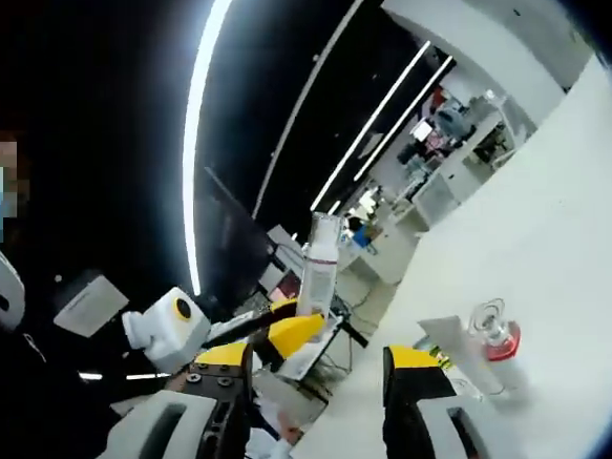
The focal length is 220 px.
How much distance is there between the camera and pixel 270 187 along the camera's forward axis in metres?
4.181

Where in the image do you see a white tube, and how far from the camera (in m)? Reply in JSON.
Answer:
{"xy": [447, 345], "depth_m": 0.170}

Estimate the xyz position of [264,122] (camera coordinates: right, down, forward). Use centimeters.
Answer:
(-56.4, -145.1, 270.1)

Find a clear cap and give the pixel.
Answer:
(491,334)

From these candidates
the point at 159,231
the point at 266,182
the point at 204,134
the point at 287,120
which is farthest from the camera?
the point at 266,182

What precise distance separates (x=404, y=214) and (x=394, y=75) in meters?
3.330

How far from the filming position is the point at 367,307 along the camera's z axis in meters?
3.318

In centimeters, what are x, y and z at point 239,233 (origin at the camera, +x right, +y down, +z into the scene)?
(-21.1, 1.2, 68.7)

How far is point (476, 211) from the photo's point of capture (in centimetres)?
67.4

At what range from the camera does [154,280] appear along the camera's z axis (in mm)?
2959

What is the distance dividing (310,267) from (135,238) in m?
2.971

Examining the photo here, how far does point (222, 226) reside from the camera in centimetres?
76.1

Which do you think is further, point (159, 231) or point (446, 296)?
point (159, 231)

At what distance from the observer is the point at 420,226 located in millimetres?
2377

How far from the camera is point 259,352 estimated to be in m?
0.166

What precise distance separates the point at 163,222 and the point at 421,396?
3064mm

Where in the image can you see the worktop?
(547, 245)

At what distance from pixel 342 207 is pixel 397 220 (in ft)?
10.148

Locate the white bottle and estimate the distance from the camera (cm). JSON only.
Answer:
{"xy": [320, 264], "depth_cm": 18.6}

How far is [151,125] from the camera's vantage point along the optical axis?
5.005 ft

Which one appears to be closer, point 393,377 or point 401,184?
point 393,377
